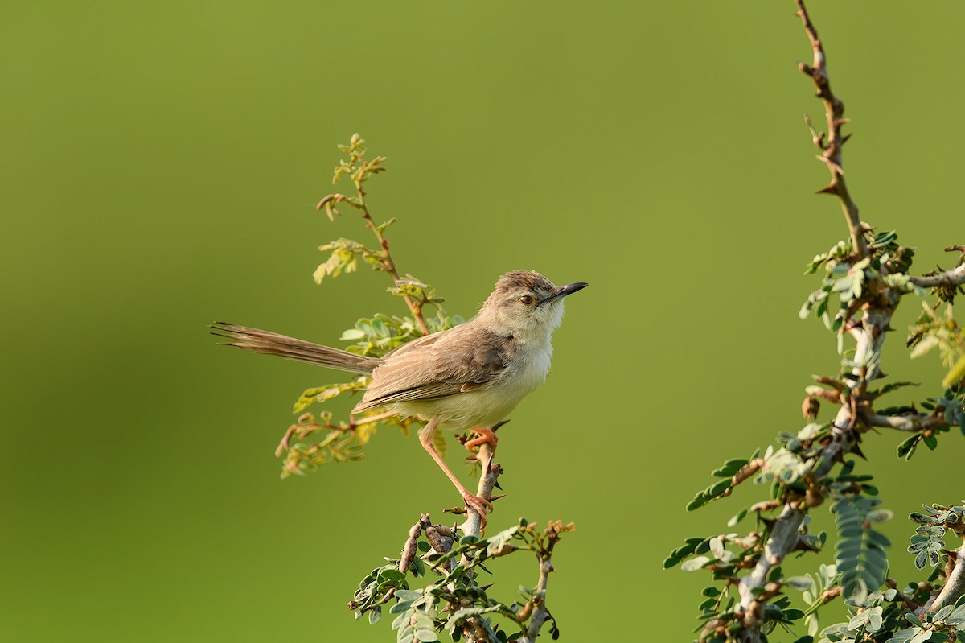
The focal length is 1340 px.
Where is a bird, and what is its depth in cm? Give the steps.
Position in the image: (448, 363)
Edge pixels: (225, 343), (552, 352)
Apparent size = √((552 - 225)² + (352 - 343)²) = 327 px
Physical size ≈ 10.3 cm
Distance from the camera = focal length · physical size / apparent size = 1340 · 10.3 / 327 = 42.2 cm
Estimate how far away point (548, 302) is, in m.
0.455
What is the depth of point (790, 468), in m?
0.237
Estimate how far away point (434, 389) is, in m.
0.412
